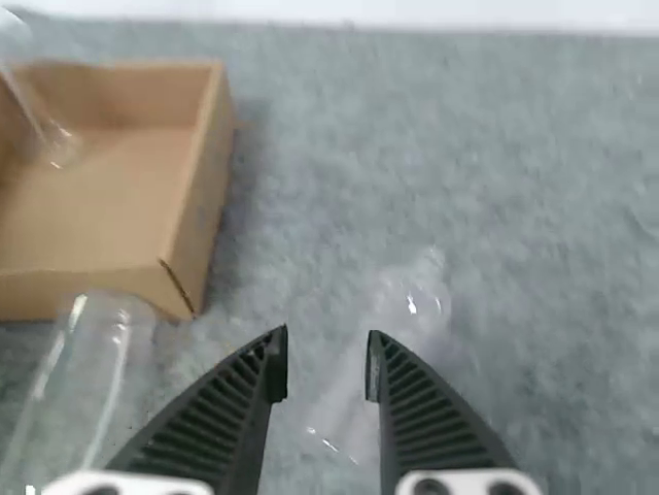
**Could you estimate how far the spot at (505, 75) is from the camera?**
Seen from the camera, the spot at (505, 75) lies at a depth of 368 millimetres.

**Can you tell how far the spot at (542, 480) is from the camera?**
The spot at (542, 480) has a depth from the camera of 200 millimetres.

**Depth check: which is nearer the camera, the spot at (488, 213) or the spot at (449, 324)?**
Comparing the spot at (488, 213) with the spot at (449, 324), the nearer to the camera is the spot at (449, 324).

